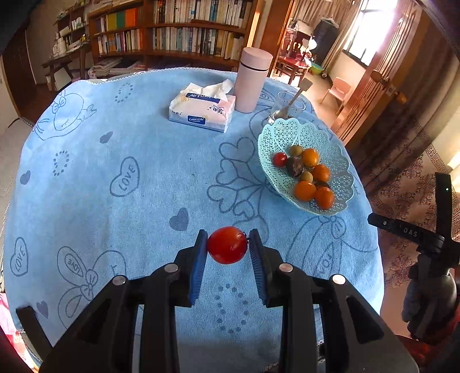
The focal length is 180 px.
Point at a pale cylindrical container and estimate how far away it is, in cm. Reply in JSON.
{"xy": [254, 61], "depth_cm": 27.8}
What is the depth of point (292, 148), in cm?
34.6
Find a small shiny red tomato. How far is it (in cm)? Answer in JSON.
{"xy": [227, 244], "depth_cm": 11.3}
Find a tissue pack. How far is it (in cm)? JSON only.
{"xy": [195, 109], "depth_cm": 32.0}
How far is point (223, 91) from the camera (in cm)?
32.4
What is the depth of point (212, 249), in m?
0.12
